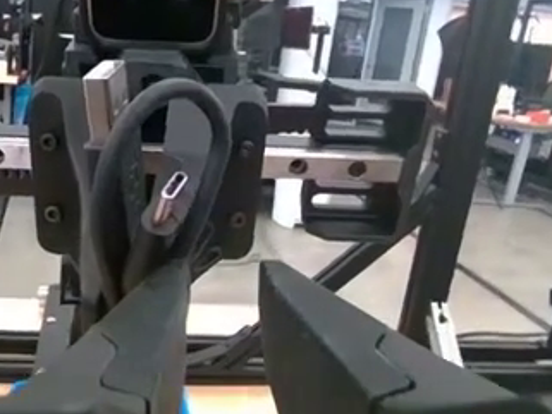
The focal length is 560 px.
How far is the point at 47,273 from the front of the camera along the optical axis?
2.590m

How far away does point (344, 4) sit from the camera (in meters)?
4.904

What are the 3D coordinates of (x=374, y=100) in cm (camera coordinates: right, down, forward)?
(3.1, -3.5, 19.1)

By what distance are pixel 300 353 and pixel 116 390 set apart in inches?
1.23

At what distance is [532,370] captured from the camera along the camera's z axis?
29.78 inches

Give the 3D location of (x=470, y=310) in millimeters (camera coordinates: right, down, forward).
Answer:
(1003, 543, 3187)

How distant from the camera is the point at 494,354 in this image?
0.789m

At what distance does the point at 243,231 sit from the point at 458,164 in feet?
1.608

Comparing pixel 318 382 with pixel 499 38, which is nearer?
pixel 318 382

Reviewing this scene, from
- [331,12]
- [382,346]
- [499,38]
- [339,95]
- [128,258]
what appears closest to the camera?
[382,346]

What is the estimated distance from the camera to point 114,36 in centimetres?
17.9

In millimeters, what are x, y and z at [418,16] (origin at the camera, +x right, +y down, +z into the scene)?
(1223, -1679, 5130)

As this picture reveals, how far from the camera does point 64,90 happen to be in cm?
14.7

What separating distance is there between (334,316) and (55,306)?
0.661m

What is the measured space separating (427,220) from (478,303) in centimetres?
288.0

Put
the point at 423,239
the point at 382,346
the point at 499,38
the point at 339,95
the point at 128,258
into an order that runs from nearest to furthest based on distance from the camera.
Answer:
1. the point at 382,346
2. the point at 128,258
3. the point at 339,95
4. the point at 499,38
5. the point at 423,239

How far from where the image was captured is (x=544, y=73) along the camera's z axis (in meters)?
5.018

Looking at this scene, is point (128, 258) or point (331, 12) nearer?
point (128, 258)

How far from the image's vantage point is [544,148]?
525.4cm

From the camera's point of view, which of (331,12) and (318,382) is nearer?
(318,382)

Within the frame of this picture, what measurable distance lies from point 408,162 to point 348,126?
0.024m

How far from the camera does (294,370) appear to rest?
8.4 centimetres

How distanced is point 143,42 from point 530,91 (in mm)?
5348
